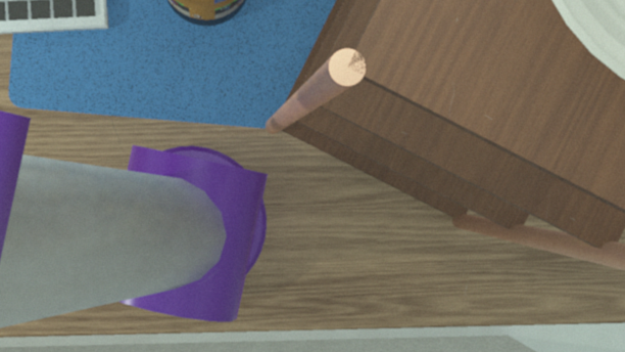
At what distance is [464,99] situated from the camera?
39.3 cm

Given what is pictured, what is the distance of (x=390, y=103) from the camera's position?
0.571 meters

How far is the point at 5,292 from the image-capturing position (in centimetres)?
39.1

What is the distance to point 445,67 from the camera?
392 mm

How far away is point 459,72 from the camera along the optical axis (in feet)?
1.289

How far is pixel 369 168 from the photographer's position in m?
0.930

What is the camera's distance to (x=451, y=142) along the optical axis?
22.59 inches

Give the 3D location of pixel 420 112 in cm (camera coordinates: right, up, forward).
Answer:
(5.8, 3.4, 57.2)

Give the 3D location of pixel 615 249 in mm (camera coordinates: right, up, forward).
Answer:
(159, -38, 563)

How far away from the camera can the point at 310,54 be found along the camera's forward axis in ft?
3.033

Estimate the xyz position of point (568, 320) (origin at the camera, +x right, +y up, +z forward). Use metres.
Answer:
(0.228, -0.129, 0.956)

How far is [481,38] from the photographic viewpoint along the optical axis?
0.394 m
